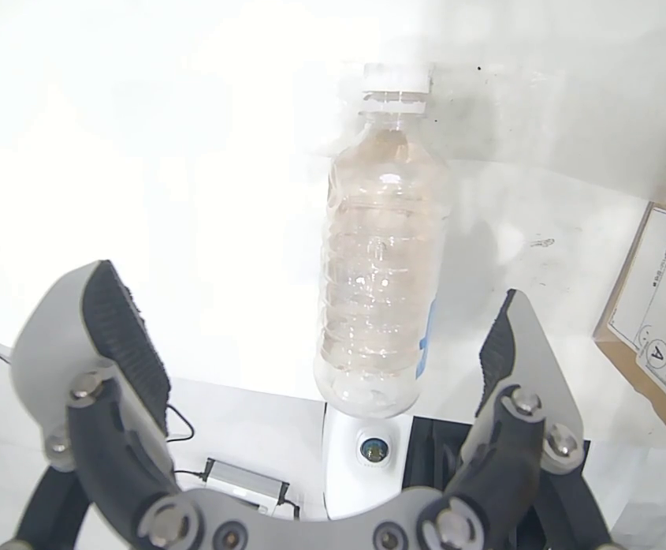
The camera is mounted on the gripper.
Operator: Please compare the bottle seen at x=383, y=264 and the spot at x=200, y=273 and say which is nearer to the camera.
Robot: It's the bottle seen at x=383, y=264.
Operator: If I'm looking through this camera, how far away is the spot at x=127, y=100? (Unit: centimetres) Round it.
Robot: Roughly 21 centimetres.
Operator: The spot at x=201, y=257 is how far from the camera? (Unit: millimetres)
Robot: About 249 millimetres.
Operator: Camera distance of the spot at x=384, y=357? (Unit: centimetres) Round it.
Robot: About 20 centimetres.
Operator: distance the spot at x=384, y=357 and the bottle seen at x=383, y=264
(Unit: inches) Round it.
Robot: I'd say 2 inches.
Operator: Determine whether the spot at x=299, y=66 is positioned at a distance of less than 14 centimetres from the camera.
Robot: No
